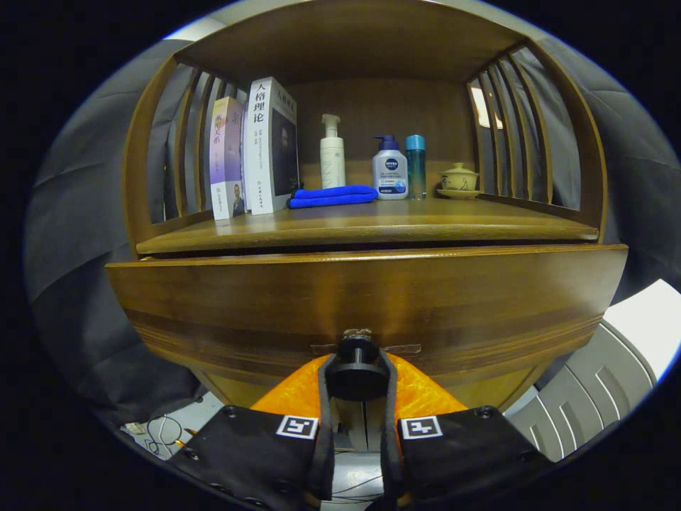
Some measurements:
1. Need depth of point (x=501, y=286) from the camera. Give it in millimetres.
126 millimetres
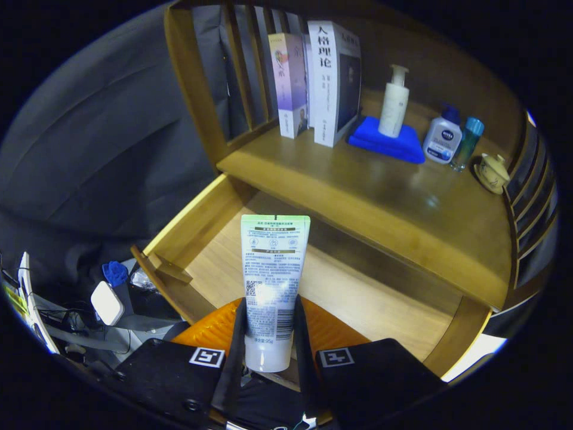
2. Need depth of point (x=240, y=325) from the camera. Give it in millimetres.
98 millimetres
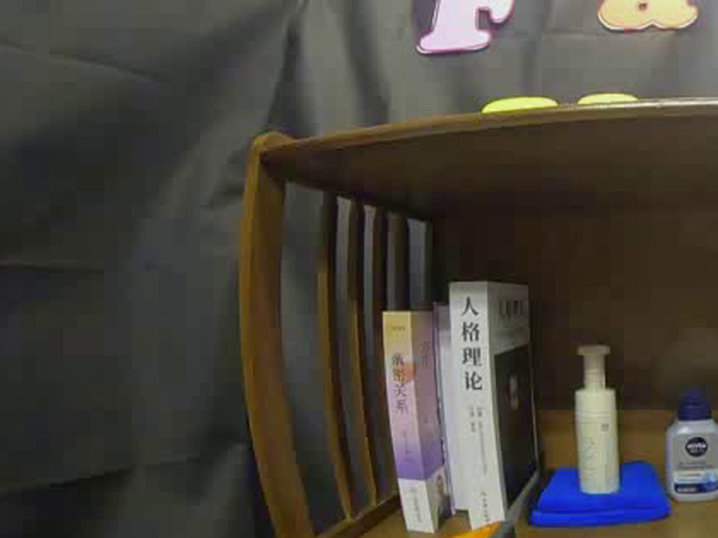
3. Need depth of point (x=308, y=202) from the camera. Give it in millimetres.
1121 millimetres
